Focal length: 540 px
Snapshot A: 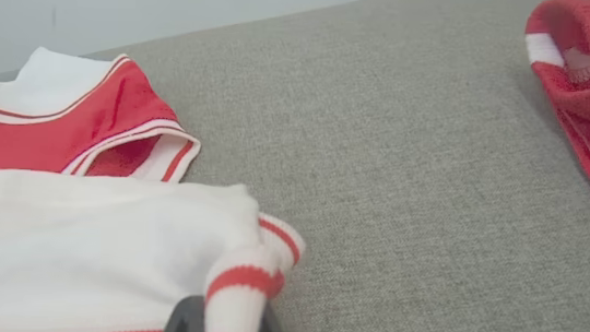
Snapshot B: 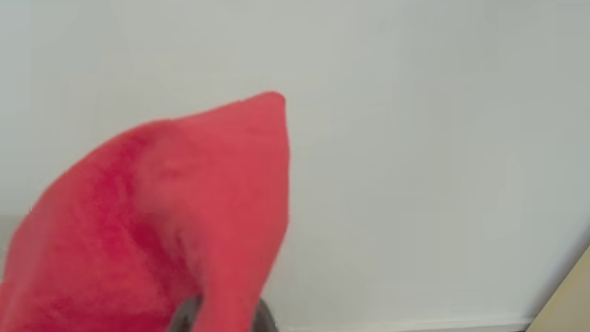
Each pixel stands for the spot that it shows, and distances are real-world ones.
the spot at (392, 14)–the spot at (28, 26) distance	13.6 inches
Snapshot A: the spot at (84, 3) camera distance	23.7 inches
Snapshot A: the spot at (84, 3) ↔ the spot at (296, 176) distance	18.4 inches
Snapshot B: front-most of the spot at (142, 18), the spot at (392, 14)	the spot at (142, 18)
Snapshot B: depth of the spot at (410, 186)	27.8 inches
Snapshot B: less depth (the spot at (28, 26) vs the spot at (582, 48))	the spot at (28, 26)
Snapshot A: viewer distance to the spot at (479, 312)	6.6 inches
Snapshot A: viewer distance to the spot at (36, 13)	23.6 inches
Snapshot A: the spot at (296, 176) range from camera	9.1 inches
